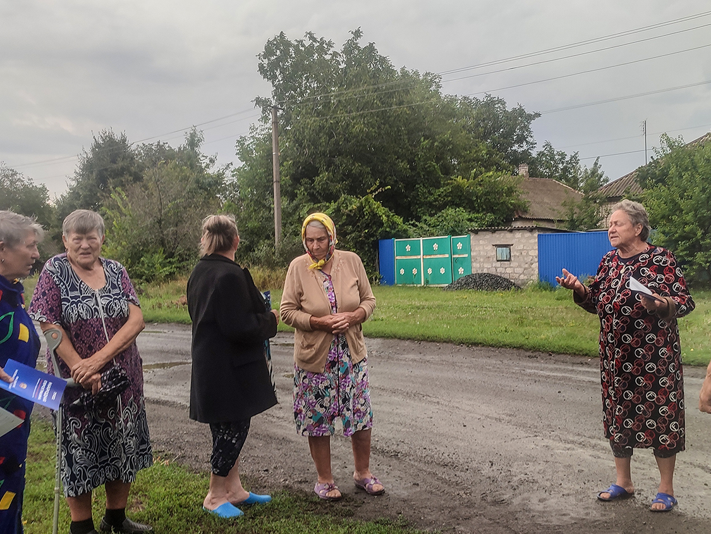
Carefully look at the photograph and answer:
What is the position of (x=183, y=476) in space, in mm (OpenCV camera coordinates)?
(-1345, 1638, 4885)

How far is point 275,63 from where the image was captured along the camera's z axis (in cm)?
3500

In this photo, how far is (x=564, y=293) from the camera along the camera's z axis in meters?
19.4

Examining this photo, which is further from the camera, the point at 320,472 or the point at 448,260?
the point at 448,260

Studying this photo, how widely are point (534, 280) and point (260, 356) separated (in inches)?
802

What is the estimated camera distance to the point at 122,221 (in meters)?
28.9

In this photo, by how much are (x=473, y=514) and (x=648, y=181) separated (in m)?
26.7

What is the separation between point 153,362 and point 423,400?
5.46 m

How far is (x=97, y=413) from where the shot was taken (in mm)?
3710

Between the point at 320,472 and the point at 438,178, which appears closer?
the point at 320,472

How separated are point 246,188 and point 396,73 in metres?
10.3

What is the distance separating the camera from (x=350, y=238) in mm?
29739

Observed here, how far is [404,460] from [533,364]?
4339mm

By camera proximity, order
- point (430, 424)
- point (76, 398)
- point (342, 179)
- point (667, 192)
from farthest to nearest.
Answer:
point (342, 179)
point (667, 192)
point (430, 424)
point (76, 398)

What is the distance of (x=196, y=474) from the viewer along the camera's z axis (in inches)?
194

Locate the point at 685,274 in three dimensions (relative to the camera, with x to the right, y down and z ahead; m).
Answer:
(10.51, 0.23, 19.17)

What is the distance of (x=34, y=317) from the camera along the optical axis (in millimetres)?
3658

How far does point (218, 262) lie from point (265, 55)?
3355 cm

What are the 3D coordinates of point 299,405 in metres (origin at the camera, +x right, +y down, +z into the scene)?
(-0.40, 1.00, 4.45)

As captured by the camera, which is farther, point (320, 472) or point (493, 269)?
point (493, 269)

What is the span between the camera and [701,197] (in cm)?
1860

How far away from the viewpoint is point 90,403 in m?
3.68

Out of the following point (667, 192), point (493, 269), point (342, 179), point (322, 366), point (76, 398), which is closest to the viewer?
point (76, 398)
